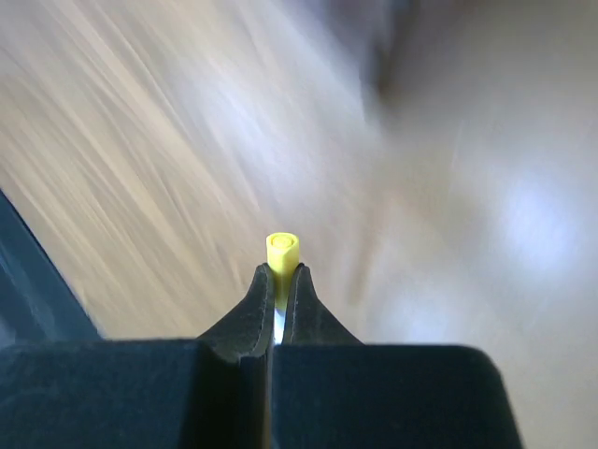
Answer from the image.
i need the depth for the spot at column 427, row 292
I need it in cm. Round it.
26 cm
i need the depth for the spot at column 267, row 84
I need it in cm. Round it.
28 cm
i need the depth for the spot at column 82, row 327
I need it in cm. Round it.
39 cm
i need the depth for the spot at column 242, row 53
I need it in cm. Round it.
29 cm
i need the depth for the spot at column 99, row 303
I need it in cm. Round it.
39 cm
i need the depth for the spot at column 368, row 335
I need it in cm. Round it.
28 cm
